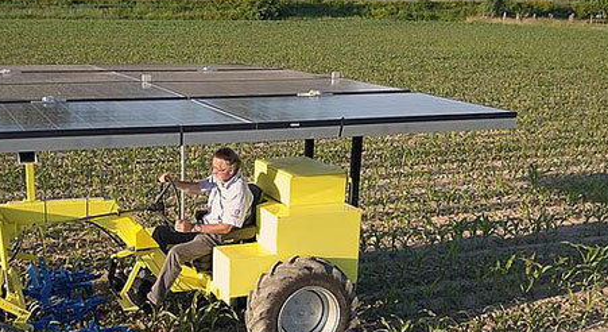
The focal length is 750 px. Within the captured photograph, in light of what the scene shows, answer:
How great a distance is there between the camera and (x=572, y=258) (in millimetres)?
7834

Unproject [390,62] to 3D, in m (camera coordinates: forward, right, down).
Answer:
(26.84, 3.04, -3.67)

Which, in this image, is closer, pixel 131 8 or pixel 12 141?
pixel 12 141

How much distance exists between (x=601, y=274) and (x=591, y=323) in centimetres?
130

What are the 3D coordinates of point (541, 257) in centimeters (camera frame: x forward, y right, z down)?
(800, 245, 94)

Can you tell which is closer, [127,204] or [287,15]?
[127,204]

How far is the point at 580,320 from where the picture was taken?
651cm

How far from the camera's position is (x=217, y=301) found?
597 centimetres

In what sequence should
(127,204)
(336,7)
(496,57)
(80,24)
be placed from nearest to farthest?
(127,204) < (496,57) < (80,24) < (336,7)

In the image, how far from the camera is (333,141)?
13.2m

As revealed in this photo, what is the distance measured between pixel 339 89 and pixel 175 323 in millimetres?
2768

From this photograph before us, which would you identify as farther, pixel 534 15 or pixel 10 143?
pixel 534 15

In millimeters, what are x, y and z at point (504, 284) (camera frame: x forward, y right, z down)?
(7218, 1876, 1108)

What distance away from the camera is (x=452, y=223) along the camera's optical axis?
29.0ft

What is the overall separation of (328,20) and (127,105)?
161 ft

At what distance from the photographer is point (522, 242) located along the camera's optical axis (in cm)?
844

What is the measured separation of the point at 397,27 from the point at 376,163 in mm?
38235

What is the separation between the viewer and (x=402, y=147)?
41.3ft

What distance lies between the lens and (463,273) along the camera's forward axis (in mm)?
7438

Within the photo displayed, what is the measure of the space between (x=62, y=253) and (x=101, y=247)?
0.40m

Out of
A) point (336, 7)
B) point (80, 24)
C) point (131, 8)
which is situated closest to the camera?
point (80, 24)

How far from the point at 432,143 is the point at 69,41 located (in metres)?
22.8

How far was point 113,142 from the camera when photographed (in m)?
4.44
